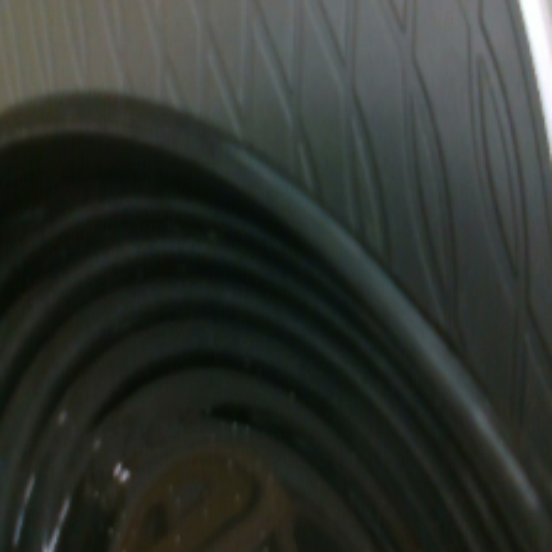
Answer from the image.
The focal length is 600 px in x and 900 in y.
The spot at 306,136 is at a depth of 4.0 inches.
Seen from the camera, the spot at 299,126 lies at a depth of 4.0 inches.
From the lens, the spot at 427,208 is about 3.6 inches away.
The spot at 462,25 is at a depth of 3.5 inches.
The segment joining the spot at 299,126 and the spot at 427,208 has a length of 0.9 inches.
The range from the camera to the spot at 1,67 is 5.2 inches.
